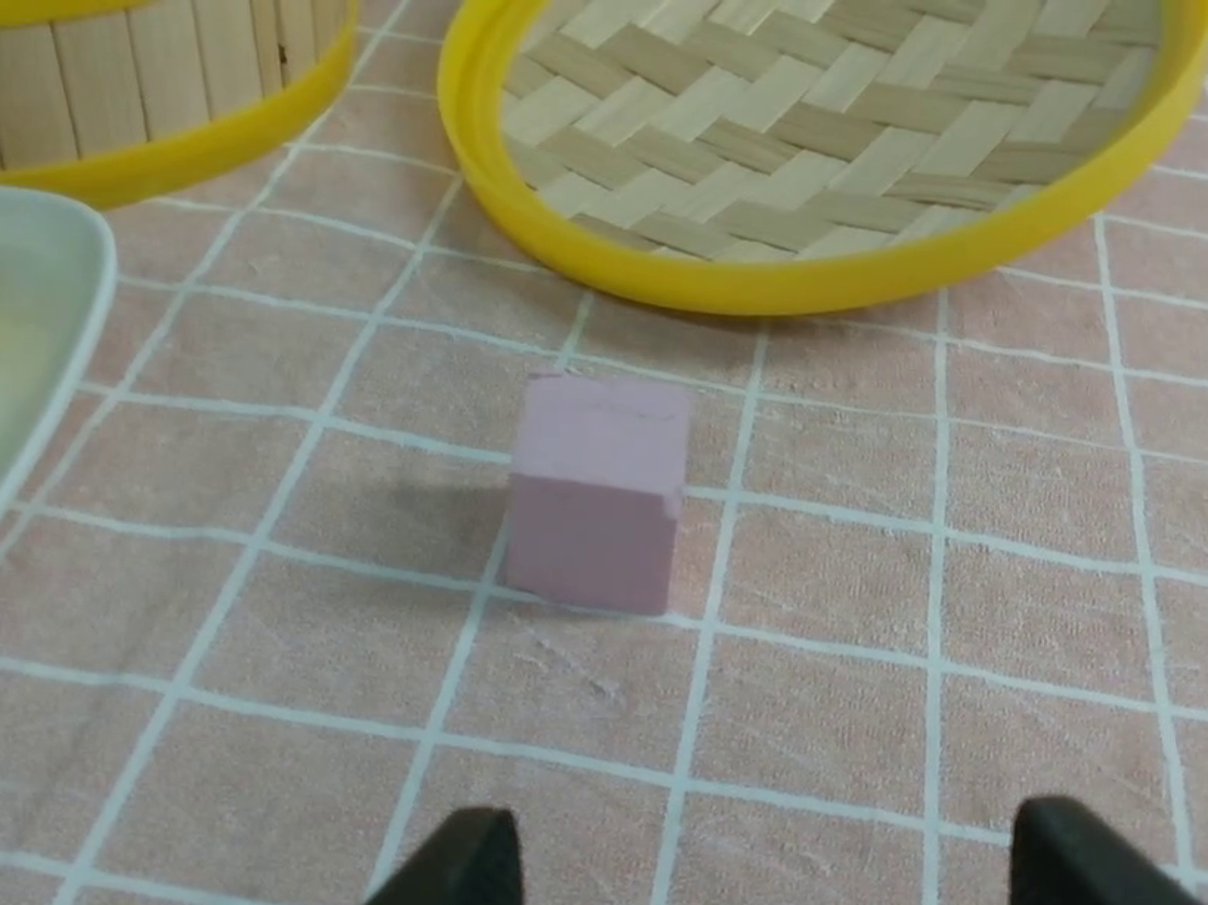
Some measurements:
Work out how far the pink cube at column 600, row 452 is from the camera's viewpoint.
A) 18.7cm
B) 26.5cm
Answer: B
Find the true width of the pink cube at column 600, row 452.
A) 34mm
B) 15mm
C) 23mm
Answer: A
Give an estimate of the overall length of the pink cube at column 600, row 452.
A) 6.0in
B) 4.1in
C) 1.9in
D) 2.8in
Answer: C
